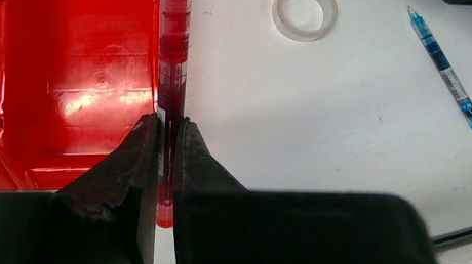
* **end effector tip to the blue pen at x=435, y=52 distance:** 12in
